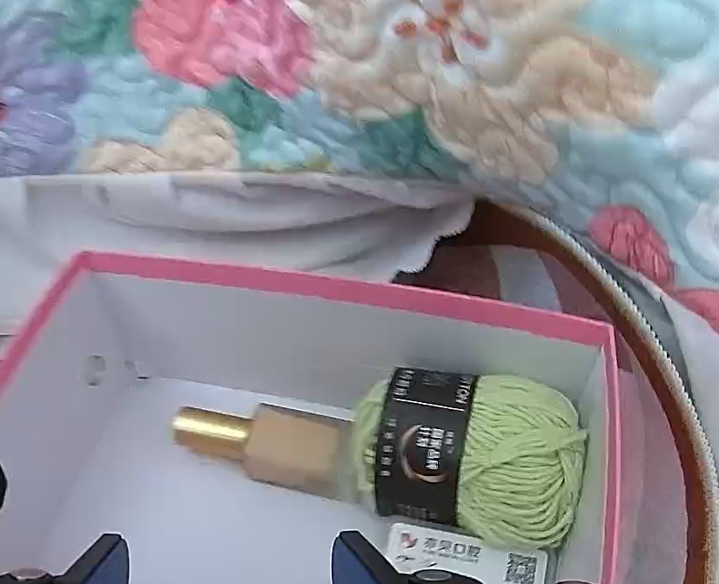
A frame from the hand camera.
> Where in the image do you see a gold cap, and how far from the camera (in centimetres)? If something is missing from the image, reply "unknown".
(212, 430), 34.3 cm
> Estimate the distance from the camera to the surface at (141, 431). Answer in centimetres.
37.2 cm
> what's the real distance the surface at (237, 561) to the green yarn ball @ (506, 466)
Answer in centimetres. If something is missing from the image, reply "unknown".
14.7 cm
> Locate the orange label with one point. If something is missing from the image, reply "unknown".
unknown
> How much distance separates the camera from the surface at (400, 466)? Answer in centimetres.
27.7 cm
> At which pixel can you see a pink-rimmed white box, and how far away, in centimetres? If something is missing from the image, reply "unknown".
(323, 292), 31.1 cm
